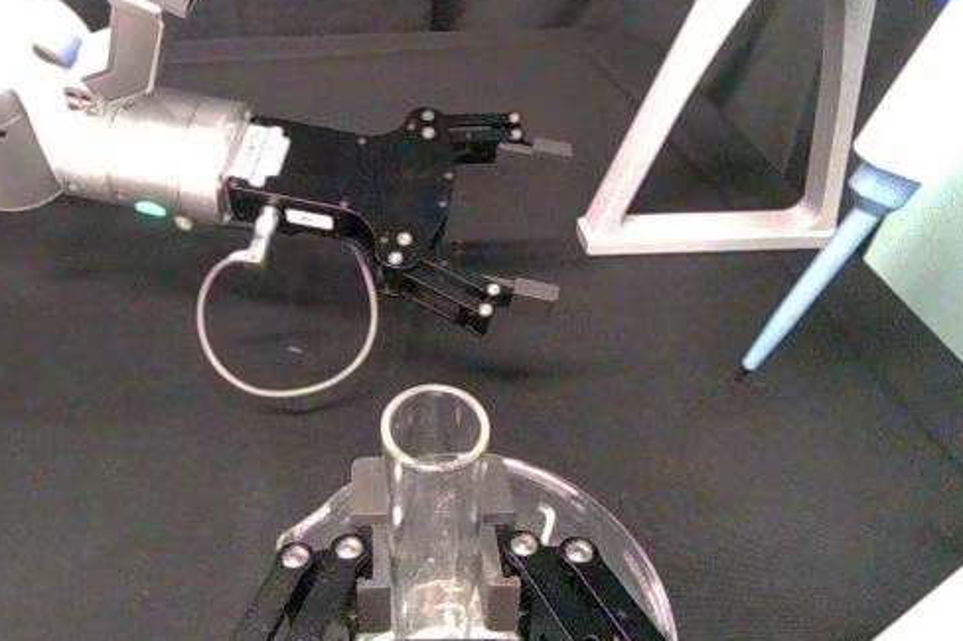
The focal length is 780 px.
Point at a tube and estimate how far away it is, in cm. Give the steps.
Pixel: (435, 427)
Endpoints: (389, 511), (478, 511)
Size in pixels = 478 - 389 = 89 px
Physical size ≈ 1.6 cm
Depth = focal length · physical size / size in pixels = 780 · 1.6 / 89 = 14.0 cm
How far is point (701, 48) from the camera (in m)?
0.41
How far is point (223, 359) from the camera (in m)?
0.41
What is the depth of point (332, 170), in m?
0.34
